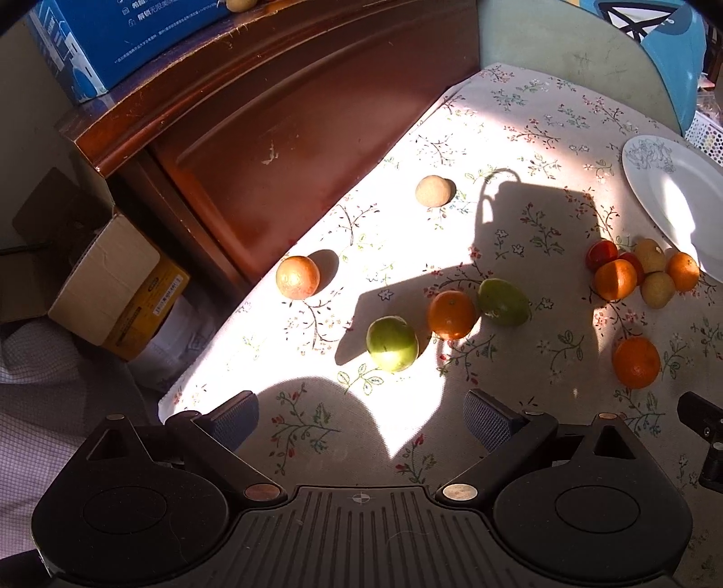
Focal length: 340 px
**Distance from camera to pixel (540, 353): does it exceed 15 centimeters?
[A] Yes
[B] No**
[A] Yes

**Verify: pixel (265, 288) has smaller depth from the camera than the dark wooden cabinet at pixel (270, 135).
[A] Yes
[B] No**
[B] No

**Tell which is farther away: pixel (221, 121) or pixel (451, 95).
[A] pixel (451, 95)
[B] pixel (221, 121)**
[A] pixel (451, 95)

**What's the distance from my viewpoint to pixel (631, 435)?
[A] 3 centimeters
[B] 7 centimeters
[C] 4 centimeters**
[B] 7 centimeters

**When you look at this photo, can you tell me which of the two, the orange at pixel (452, 314) or pixel (466, 409), is positioned farther away from the camera that took it?
[A] the orange at pixel (452, 314)
[B] pixel (466, 409)**
[A] the orange at pixel (452, 314)

